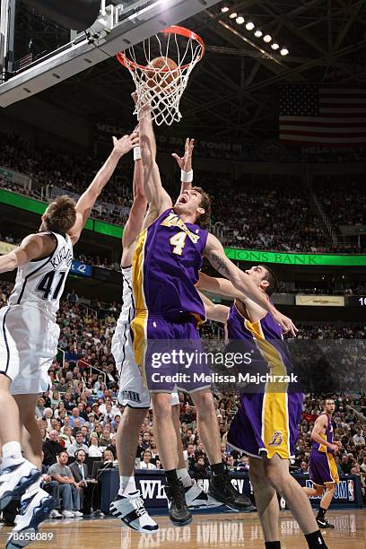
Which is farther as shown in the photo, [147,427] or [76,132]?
[76,132]

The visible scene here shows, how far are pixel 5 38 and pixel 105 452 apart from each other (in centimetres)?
781

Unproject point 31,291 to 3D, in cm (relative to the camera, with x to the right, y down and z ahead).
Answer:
(-115, 13, 489)

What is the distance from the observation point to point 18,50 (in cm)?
595

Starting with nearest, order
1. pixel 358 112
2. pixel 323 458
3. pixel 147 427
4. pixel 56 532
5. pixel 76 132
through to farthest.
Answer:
pixel 56 532 < pixel 323 458 < pixel 147 427 < pixel 358 112 < pixel 76 132

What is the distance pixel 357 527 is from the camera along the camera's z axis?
32.9 ft

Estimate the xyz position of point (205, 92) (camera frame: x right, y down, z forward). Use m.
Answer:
(1.09, -8.68, 30.78)

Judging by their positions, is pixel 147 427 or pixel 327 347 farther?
pixel 147 427

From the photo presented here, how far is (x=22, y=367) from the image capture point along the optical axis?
4684mm

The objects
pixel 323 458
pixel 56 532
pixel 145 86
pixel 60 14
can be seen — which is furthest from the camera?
pixel 323 458

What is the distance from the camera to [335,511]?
14.9 meters

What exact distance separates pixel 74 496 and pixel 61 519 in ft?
2.31

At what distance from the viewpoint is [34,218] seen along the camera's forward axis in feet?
84.7

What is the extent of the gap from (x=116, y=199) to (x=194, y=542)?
23.9m

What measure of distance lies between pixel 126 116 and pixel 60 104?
3754mm

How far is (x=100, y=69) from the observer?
92.5 feet

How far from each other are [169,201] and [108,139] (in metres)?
28.9

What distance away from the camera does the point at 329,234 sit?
113 ft

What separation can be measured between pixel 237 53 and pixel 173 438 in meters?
24.6

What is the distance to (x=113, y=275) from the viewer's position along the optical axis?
89.8 feet

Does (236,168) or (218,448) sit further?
(236,168)

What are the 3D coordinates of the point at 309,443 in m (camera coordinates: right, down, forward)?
(3.51, 4.68, 17.81)

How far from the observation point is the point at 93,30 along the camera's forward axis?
5277 millimetres
